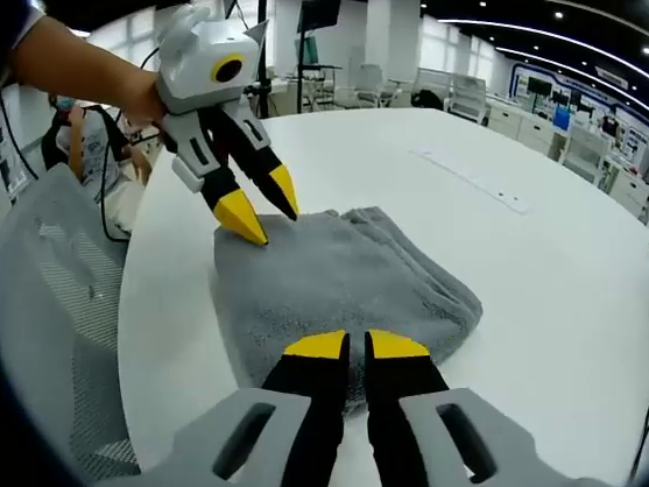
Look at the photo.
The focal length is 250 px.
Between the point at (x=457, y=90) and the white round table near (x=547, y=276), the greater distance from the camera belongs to the point at (x=457, y=90).
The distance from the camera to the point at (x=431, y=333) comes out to 14.7 centimetres.
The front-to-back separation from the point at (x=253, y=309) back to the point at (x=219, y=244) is 3.6 centimetres.
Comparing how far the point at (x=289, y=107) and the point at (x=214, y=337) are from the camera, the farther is the point at (x=289, y=107).
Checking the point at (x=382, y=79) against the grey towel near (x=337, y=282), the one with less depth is the grey towel near (x=337, y=282).
